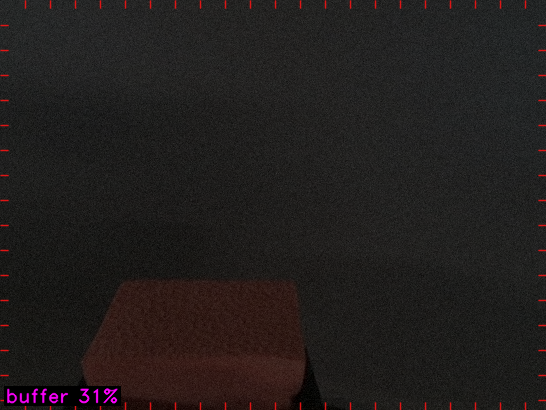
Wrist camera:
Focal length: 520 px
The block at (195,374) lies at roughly 0.13 meters from the camera.
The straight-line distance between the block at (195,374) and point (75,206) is 0.18 meters.
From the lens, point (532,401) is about 0.27 meters away.
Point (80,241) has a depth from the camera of 0.28 meters.
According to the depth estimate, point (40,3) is 0.26 meters from the camera.
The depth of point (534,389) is 0.27 meters.
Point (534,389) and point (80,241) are 0.25 meters apart.
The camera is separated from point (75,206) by 0.28 meters.
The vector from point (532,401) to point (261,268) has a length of 0.15 meters.
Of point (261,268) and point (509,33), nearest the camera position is point (509,33).
